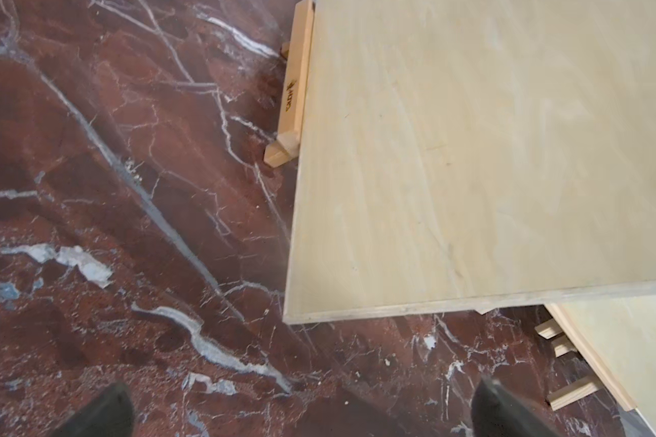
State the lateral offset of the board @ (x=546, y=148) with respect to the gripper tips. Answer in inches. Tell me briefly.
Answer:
Estimate: 5.2 inches right.
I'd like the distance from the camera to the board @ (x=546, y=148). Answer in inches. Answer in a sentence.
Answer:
The camera is 7.1 inches from the board @ (x=546, y=148).
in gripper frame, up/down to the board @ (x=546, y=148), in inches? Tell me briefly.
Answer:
Just 1.3 inches up.
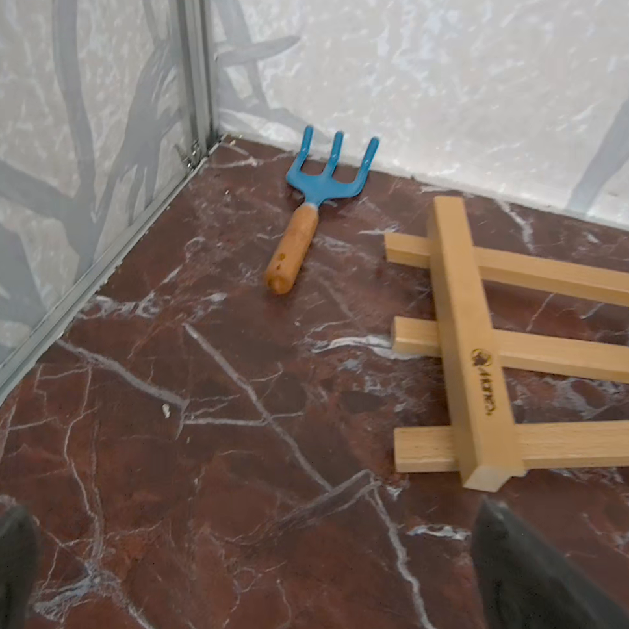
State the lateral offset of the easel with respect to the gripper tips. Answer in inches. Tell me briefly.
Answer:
Estimate: 4.4 inches right.
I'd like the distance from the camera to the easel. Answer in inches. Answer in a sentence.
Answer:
The camera is 8.0 inches from the easel.
